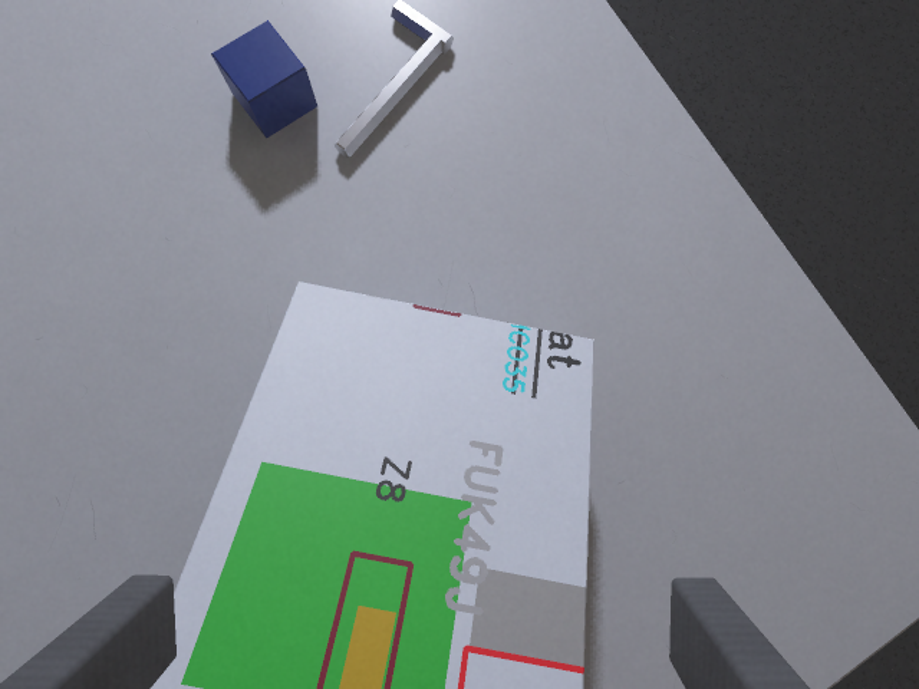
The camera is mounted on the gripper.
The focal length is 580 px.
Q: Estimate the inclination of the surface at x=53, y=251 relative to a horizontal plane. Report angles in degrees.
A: 0°.
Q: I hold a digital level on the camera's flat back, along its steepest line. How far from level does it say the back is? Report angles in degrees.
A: 11°.
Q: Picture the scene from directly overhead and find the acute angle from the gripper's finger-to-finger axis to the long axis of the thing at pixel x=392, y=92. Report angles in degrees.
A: 53°.
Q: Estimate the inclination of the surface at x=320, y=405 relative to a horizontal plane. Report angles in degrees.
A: 22°.
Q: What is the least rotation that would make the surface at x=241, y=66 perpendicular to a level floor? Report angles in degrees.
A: 90°.
